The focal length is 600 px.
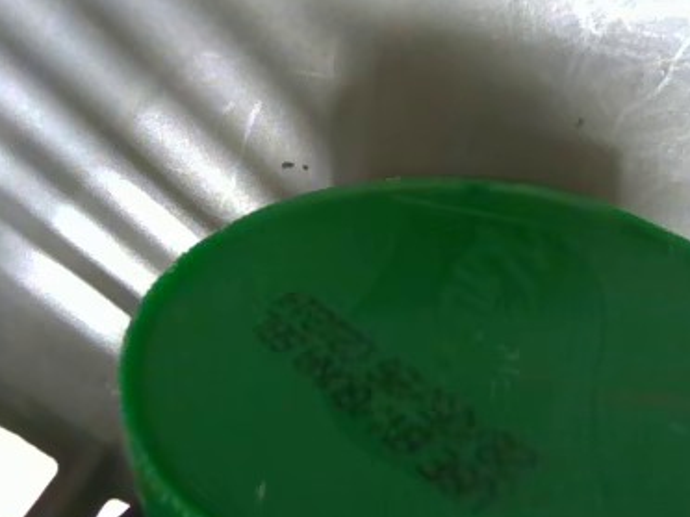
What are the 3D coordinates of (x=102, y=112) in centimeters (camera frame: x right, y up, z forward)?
(-3.8, 2.4, 10.4)

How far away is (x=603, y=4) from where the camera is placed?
8.0cm

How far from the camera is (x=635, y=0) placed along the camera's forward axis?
0.08 metres

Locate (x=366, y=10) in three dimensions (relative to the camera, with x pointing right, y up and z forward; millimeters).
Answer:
(3, 36, 88)

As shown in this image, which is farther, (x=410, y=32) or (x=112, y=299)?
(x=112, y=299)

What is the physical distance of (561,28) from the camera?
0.08 m

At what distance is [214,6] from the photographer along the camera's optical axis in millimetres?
92

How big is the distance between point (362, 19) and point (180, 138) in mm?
36

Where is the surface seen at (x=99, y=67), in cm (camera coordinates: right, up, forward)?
(-3.8, 3.0, 10.0)

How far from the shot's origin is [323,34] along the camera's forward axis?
0.09 meters

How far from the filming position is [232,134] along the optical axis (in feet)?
0.33

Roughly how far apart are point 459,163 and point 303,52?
2.9 centimetres

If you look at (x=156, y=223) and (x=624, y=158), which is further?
(x=156, y=223)

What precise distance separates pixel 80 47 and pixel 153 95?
12 mm

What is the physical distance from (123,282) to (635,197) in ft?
0.30

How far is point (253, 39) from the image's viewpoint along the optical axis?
0.306 ft

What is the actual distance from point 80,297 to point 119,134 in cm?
3.4

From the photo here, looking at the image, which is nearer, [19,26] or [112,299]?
[19,26]

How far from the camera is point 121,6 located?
9.5 centimetres

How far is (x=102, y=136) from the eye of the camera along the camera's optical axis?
10.6 cm

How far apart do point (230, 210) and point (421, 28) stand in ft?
0.14
